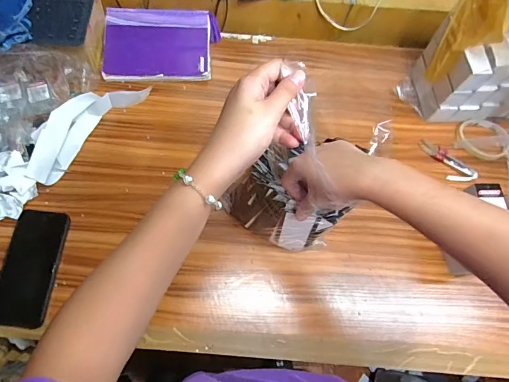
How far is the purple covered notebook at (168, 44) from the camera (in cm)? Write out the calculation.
Edge pixels: (104, 34), (220, 38)
Physical size: about 22.6 cm
Size in the image = sqrt((220 - 104)^2 + (38 - 34)^2) = 116 px
Focal length: about 360 px
Depth = focal length * physical size / size in the image = 360 * 22.6 / 116 = 70.1 cm
